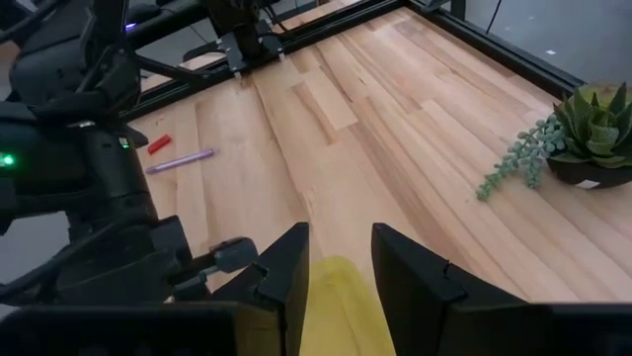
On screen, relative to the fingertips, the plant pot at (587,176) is higher.
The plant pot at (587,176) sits 34.4 centimeters from the gripper's fingertips.
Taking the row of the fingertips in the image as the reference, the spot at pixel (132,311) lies below it.
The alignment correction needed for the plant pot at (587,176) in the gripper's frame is 26.8 centimeters right and 5.3 centimeters down.
